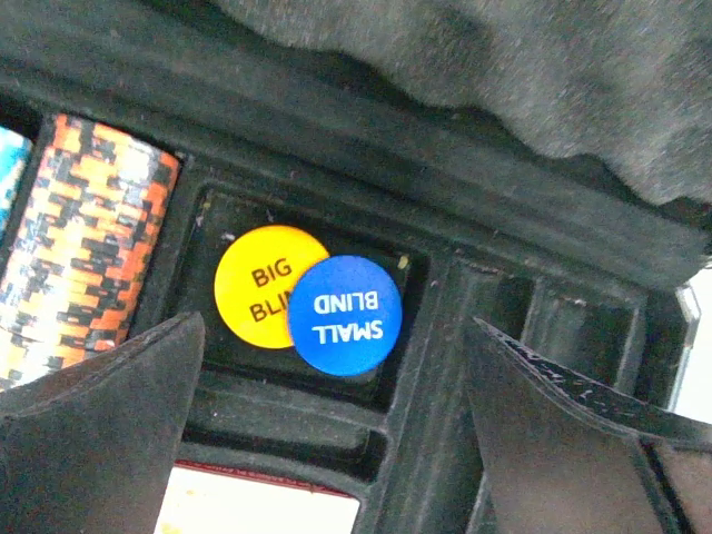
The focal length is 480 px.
The depth of pixel (56, 213) is 0.140 m.
In camera coordinates, pixel (584, 50) has a depth of 0.146 m.
The estimated depth of pixel (544, 65) from the camera is 0.150 m.
The distance between the camera and pixel (183, 488) comes out to 0.171 m.
Measured in 3D, the distance from pixel (56, 213) to pixel (584, 50) is 0.166 m.
The estimated distance from pixel (211, 258) to pixel (710, 268) is 0.200 m.
From the lens, pixel (575, 181) is about 0.171 m away.
The estimated depth of pixel (710, 268) from the camera is 0.194 m.
